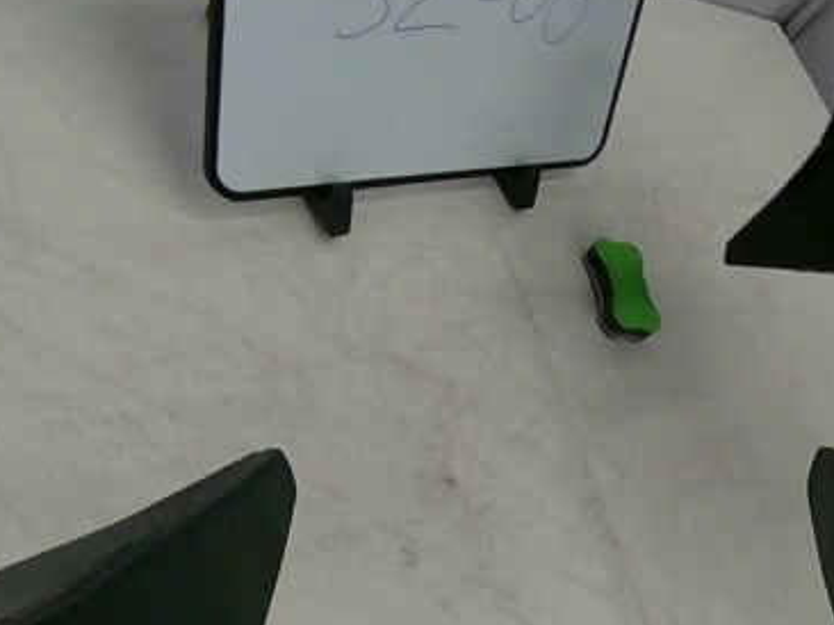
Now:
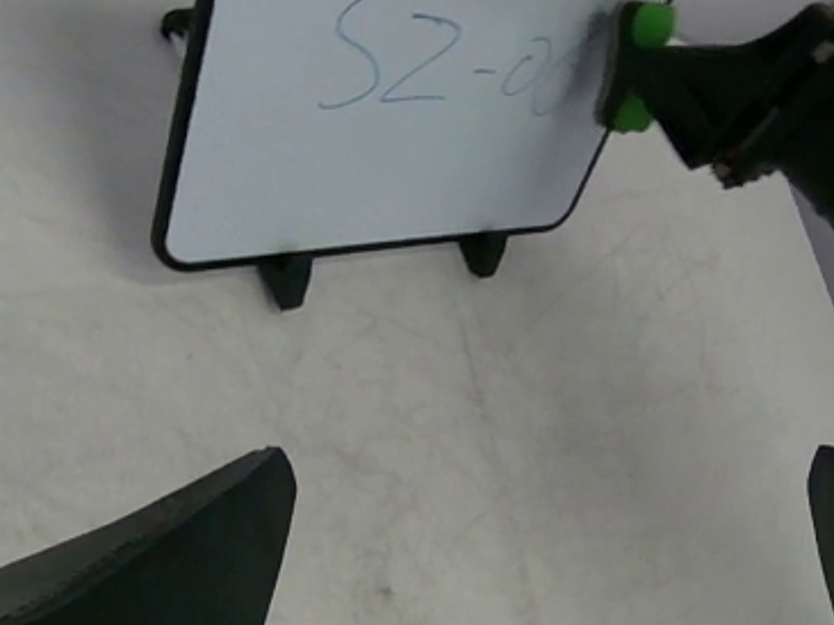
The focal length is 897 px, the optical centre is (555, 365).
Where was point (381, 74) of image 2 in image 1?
[391, 3]
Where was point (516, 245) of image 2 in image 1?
[552, 179]
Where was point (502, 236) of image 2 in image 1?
[536, 169]
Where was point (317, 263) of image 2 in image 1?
[359, 195]
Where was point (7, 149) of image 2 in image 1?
[81, 114]
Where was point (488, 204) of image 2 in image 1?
[516, 134]
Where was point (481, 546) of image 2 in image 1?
[542, 444]
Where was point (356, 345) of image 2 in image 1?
[405, 269]
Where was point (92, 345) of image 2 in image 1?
[163, 268]
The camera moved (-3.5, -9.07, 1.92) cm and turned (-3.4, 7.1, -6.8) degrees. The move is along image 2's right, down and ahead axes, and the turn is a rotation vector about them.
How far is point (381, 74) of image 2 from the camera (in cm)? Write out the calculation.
Match in image 1: (391, 3)
Lens distortion: small
Corrected for the turn = (391, 3) rotated by (3.4, -7.1, 6.8) degrees = (317, -97)
Disparity in y = -97 - 74 = -171 px
Pixels from centre = -97 - 365 = -462 px
Depth = (focal length · move down - pixels from centre · move ahead) / disparity = (897 · (-9.07) - (-462) · 1.92) / (-171) = (-8135.79 - (-887.04)) / (-171) = -7248.75 / (-171) = 42.4 cm
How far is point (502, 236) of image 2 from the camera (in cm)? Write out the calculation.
Match in image 1: (536, 169)
Lens distortion: small
Corrected for the turn = (536, 169) rotated by (3.4, -7.1, 6.8) degrees = (450, 103)
Disparity in y = 103 - 236 = -133 px
Pixels from centre = 103 - 365 = -262 px
Depth = (focal length · move down - pixels from centre · move ahead) / disparity = (897 · (-9.07) - (-262) · 1.92) / (-133) = (-8135.79 - (-503.04)) / (-133) = -7632.75 / (-133) = 57.4 cm
